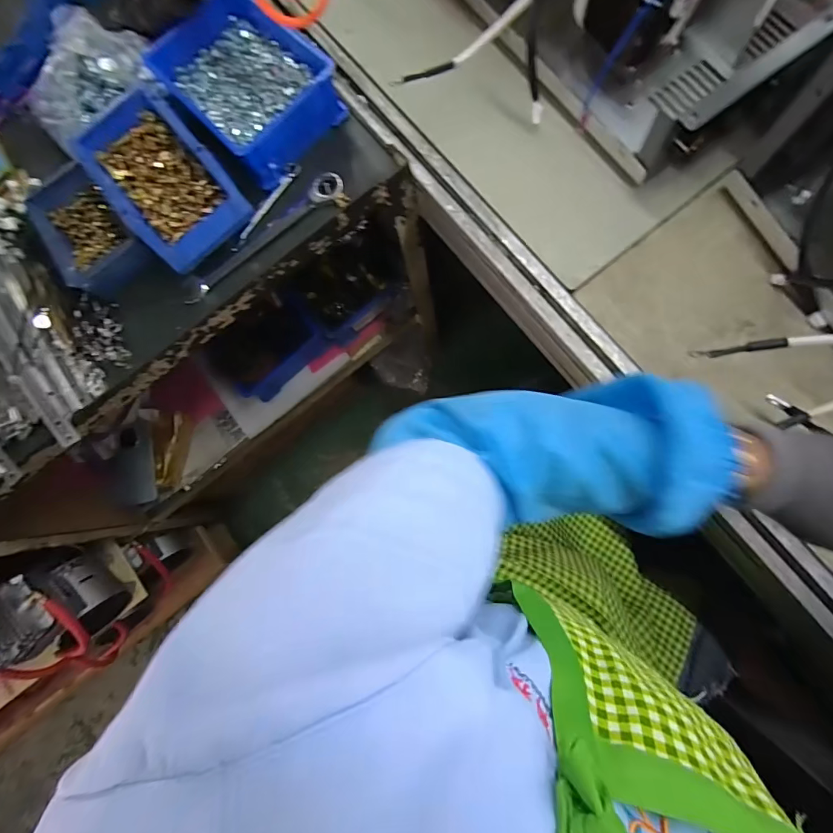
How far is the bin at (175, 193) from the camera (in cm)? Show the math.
Endpoints: (104, 116), (219, 246)
True size: about 20.2 cm
Size in pixels = sqrt((219 - 104)^2 + (246 - 116)^2) = 174 px
Focal length: about 420 px
Distance from the camera = focal length * true size / size in pixels = 420 * 20.2 / 174 = 48.8 cm
